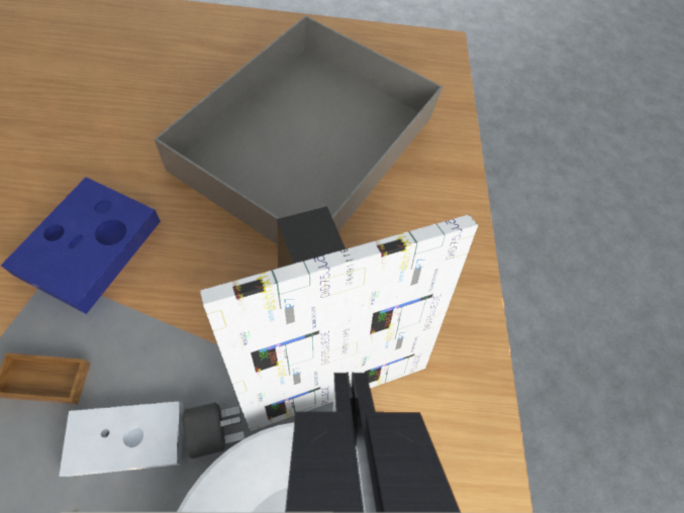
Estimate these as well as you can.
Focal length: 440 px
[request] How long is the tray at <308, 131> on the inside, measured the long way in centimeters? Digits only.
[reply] 27.4
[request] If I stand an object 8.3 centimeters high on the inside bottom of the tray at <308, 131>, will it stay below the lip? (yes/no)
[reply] no
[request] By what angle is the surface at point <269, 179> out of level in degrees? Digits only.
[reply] 0
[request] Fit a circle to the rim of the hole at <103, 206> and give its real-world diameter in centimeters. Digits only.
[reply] 1.7
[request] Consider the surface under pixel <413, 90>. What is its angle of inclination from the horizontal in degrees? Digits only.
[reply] 90
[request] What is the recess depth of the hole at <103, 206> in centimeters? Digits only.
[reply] 0.4
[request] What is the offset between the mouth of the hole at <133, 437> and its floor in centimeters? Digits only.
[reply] 0.9
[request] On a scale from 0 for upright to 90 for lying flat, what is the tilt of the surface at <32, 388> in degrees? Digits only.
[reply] 90
